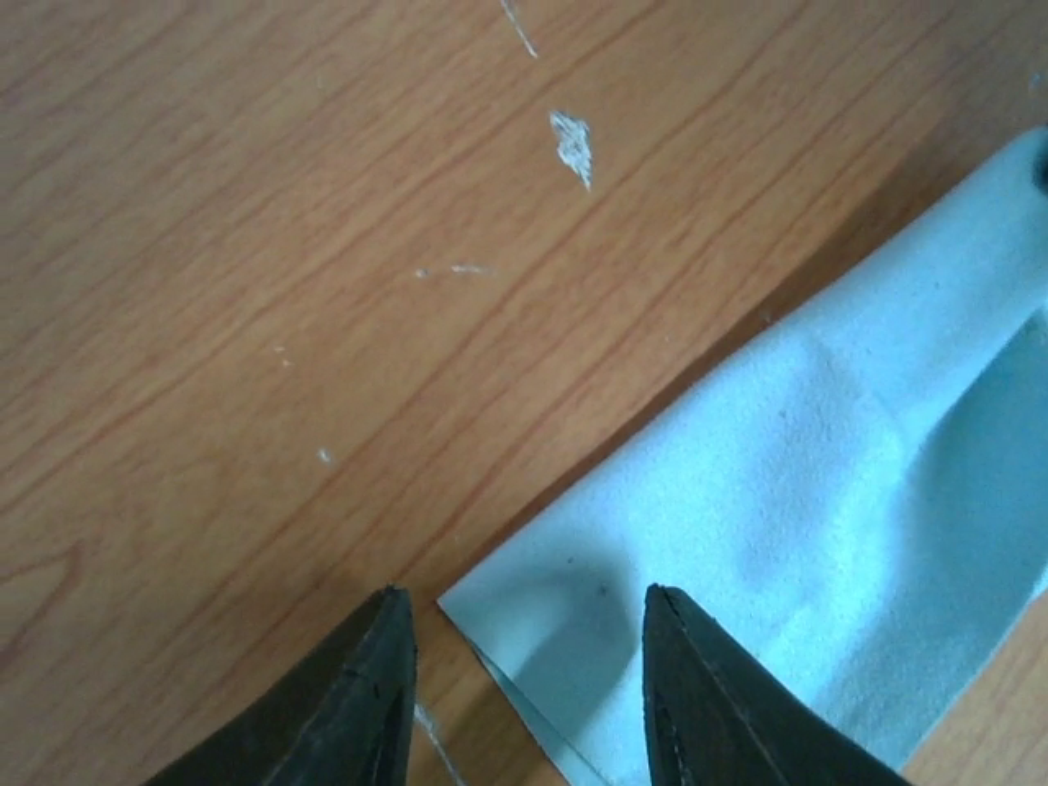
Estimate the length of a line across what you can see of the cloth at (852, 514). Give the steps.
Physical size ≈ 6.8 cm
Opposite edges: (731, 357), (975, 672)
Apparent size = sqrt((975 - 731)^2 + (672 - 357)^2) = 398 px
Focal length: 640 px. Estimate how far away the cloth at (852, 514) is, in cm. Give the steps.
Distance from the camera = focal length * physical size / apparent size = 640 * 6.8 / 398 = 10.9 cm
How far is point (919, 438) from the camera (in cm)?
11.1
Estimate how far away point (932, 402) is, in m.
0.111
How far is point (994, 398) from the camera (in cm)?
11.3
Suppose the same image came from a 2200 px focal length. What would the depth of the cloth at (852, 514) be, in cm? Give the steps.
Distance from the camera = focal length * physical size / apparent size = 2200 * 6.8 / 398 = 37.6 cm
